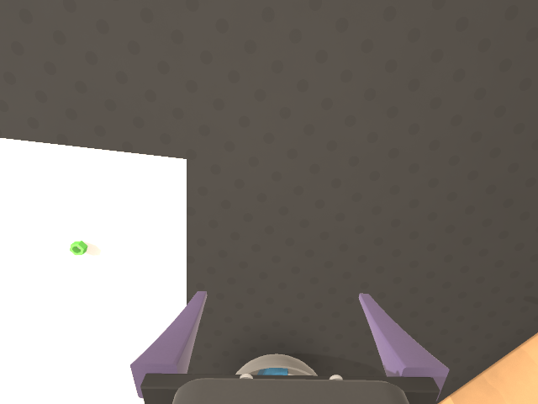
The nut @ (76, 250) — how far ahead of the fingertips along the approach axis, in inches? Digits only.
4.3
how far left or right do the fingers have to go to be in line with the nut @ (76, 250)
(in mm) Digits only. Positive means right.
-207
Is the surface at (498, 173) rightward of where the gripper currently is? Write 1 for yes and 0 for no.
1
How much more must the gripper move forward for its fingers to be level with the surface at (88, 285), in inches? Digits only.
4.4
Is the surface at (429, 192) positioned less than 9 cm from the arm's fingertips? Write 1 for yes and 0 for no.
0
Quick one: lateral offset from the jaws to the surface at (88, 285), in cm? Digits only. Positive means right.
-20.9
